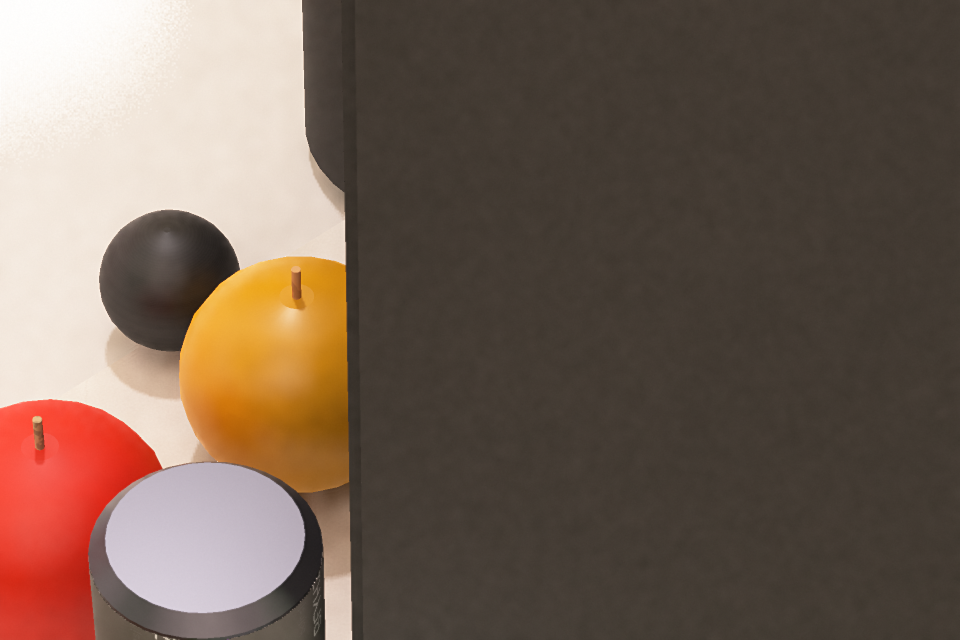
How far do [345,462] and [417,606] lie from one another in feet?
0.602

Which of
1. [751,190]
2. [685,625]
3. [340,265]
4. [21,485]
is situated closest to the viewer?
[751,190]

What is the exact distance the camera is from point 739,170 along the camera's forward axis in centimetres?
74.1

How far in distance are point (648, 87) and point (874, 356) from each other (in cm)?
7.7

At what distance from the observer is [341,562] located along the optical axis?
3.440 ft

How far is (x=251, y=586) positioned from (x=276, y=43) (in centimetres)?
36.2

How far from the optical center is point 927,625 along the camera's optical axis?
0.819 metres

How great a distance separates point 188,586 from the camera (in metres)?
0.867

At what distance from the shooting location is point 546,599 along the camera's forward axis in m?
0.844

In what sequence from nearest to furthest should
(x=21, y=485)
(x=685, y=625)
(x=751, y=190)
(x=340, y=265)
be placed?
(x=751, y=190)
(x=685, y=625)
(x=21, y=485)
(x=340, y=265)

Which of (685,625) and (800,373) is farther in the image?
(685,625)

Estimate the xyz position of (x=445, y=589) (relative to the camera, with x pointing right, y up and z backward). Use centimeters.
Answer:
(-0.8, -5.9, -85.0)

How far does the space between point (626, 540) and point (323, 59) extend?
1.057 feet

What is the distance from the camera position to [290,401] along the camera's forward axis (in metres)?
1.024

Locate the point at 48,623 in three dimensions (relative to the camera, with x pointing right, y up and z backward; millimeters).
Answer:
(-110, -77, -991)

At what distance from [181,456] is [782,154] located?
1.226ft

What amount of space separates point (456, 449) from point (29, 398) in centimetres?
30.1

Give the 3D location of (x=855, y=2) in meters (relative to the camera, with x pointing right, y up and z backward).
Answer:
(0.068, 0.058, -0.705)

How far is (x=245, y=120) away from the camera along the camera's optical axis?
3.852 ft

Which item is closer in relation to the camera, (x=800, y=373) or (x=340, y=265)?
(x=800, y=373)

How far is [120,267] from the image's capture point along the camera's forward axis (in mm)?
1079

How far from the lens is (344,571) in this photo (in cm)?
104.6
